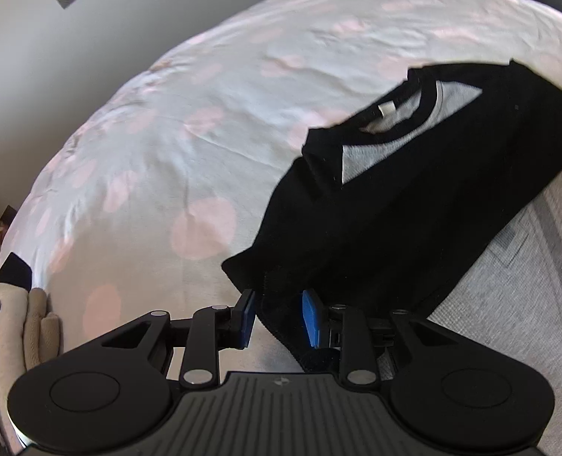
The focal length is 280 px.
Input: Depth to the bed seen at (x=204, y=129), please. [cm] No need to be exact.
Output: roughly 34 cm
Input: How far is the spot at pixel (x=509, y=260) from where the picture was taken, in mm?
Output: roughly 143 mm
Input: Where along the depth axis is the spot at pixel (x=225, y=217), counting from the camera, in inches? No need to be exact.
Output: roughly 10 in
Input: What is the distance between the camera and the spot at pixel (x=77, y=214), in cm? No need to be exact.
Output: roughly 36 cm
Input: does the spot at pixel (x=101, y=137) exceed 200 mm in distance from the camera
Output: yes
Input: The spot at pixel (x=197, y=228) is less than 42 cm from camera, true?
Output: yes
